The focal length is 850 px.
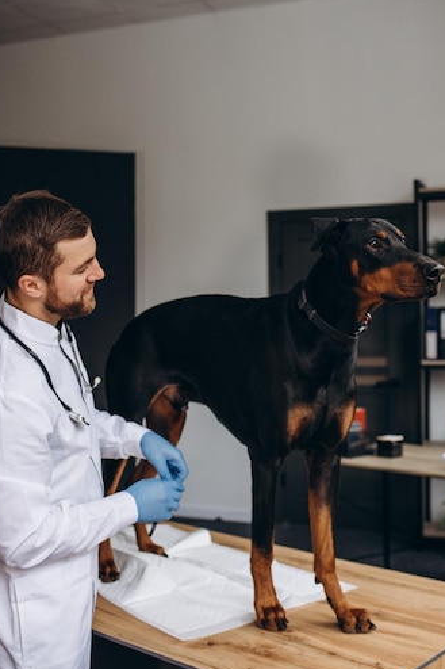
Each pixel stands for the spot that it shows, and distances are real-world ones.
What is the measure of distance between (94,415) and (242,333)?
1.31 ft

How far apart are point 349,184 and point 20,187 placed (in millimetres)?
1973

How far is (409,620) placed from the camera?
1939mm

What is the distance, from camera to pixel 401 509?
5.18 m

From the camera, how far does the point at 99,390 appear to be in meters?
5.18

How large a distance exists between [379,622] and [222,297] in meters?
0.83

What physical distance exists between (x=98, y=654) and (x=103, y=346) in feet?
10.7

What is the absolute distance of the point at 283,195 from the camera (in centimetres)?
539

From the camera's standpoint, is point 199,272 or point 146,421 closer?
point 146,421

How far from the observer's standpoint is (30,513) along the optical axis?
4.64 ft

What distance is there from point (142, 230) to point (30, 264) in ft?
14.0

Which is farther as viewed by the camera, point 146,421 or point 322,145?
point 322,145

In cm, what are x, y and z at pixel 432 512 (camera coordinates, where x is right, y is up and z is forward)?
(124, -105, 510)

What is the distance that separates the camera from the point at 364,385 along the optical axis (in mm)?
5279

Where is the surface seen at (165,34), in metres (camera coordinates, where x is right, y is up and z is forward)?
(-0.38, 2.01, 5.66)

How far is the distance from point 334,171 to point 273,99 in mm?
638

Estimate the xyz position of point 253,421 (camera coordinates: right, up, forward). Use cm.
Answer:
(7, -19, 191)

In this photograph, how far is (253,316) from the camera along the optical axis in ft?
6.45

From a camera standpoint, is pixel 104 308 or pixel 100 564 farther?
pixel 104 308

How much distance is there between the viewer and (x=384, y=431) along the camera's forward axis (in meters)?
5.30

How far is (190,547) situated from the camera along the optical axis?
2.55 m
